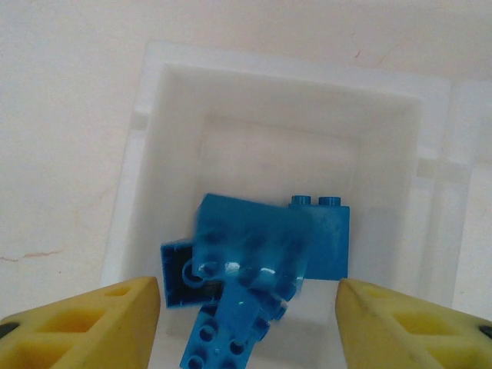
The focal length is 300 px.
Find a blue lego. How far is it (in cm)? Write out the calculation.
Pixel: (185, 288)
Opposite edges: (188, 241), (195, 303)
Size in pixels = √((195 − 188)² + (303 − 241)²) = 62 px
True size ≈ 3.1 cm
Depth = focal length × true size ÷ size in pixels = 300 × 3.1 ÷ 62 = 15.0 cm
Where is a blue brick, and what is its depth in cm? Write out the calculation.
Pixel: (212, 349)
Opposite edges: (191, 334), (248, 357)
Size in pixels = √((248 − 191)² + (357 − 334)²) = 61 px
True size ≈ 3.1 cm
Depth = focal length × true size ÷ size in pixels = 300 × 3.1 ÷ 61 = 15.2 cm
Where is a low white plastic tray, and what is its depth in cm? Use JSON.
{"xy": [255, 127], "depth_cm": 19.2}
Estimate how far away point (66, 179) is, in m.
0.206
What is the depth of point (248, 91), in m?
0.134
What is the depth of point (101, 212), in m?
0.203
